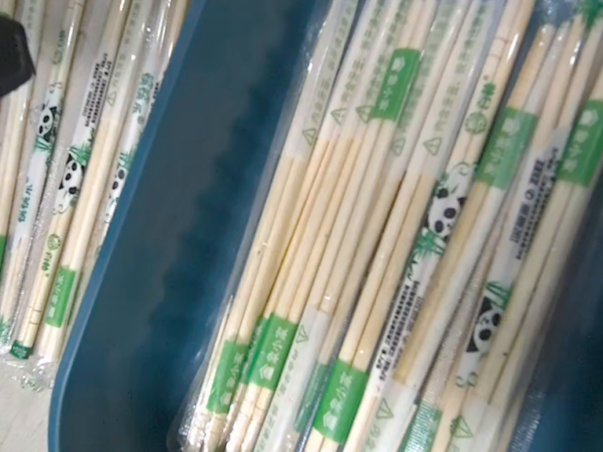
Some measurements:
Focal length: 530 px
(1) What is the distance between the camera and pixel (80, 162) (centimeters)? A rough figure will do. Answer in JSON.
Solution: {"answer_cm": 27}
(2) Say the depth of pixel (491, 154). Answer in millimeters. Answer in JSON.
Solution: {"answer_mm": 192}
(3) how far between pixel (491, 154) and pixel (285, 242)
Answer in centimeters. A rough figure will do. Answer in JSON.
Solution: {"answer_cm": 8}
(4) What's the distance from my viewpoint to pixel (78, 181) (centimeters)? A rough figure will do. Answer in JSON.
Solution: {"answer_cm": 27}
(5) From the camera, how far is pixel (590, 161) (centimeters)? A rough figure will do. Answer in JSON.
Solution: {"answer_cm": 18}
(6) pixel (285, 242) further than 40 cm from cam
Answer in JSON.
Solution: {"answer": false}
